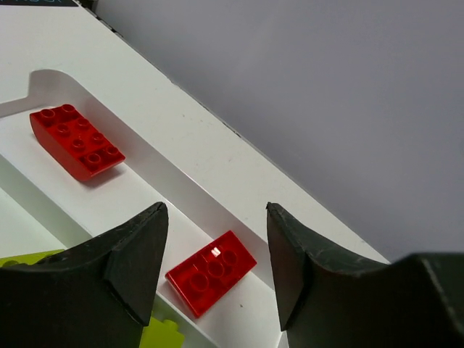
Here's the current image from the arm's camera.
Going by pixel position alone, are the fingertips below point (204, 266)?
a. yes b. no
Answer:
b
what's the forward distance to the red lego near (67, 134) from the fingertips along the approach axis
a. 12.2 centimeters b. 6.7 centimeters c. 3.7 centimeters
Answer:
b
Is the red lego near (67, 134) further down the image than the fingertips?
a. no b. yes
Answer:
a
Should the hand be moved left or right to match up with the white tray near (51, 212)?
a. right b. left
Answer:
b
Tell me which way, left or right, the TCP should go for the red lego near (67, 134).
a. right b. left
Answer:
b
